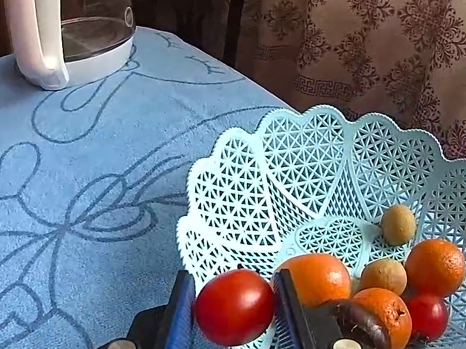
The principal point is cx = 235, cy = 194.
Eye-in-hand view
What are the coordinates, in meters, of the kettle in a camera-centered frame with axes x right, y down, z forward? (-0.171, -0.183, 0.315)
